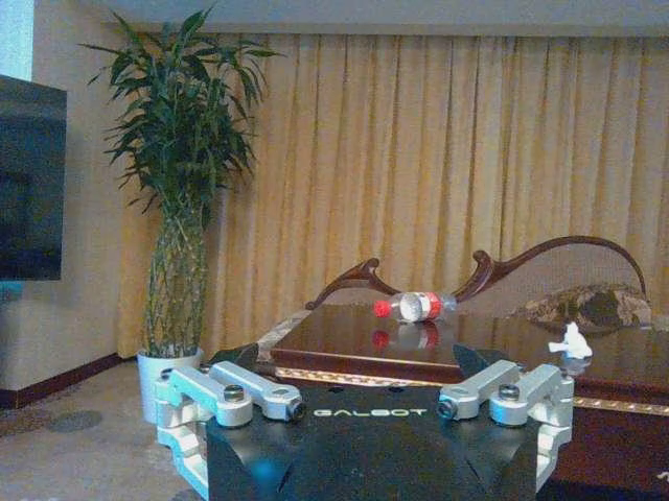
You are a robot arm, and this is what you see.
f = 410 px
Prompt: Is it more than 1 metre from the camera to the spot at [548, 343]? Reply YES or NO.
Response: NO

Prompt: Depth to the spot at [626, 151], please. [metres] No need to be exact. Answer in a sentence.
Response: The range from the camera to the spot at [626, 151] is 2.6 metres.

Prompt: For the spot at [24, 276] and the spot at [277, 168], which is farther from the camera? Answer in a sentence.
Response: Between the spot at [24, 276] and the spot at [277, 168], the object deeper in the scene is the spot at [277, 168].

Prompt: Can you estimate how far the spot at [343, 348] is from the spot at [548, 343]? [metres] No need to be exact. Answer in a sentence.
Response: Between the spot at [548, 343] and the spot at [343, 348], the distance is 0.4 metres.

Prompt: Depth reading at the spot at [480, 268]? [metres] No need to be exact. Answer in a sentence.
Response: In this image, the depth of the spot at [480, 268] is roughly 2.2 metres.

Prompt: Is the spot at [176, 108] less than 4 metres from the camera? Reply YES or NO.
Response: YES

